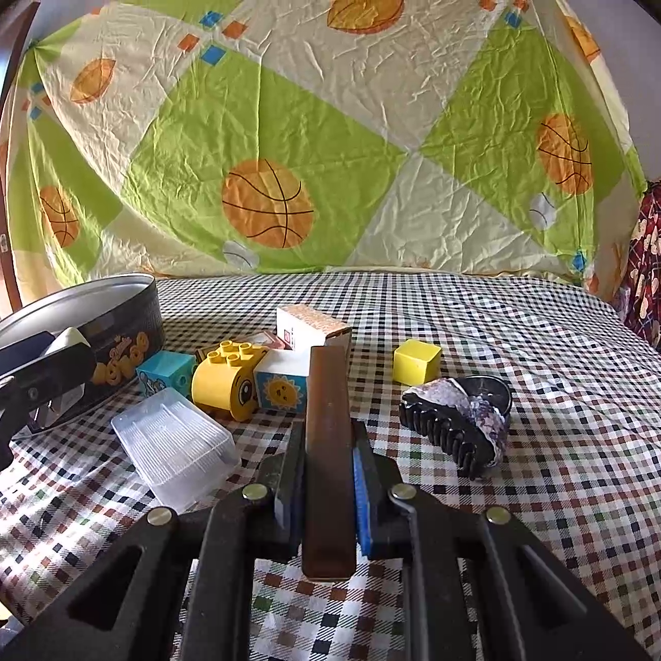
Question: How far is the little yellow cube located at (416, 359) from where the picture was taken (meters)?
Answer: 0.220 m or so.

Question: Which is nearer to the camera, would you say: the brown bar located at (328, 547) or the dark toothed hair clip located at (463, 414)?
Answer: The brown bar, I think.

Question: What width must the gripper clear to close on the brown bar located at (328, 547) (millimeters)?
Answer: Around 15 mm, I'd say.

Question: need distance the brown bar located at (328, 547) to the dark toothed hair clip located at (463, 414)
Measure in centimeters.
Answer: approx 11.1 cm

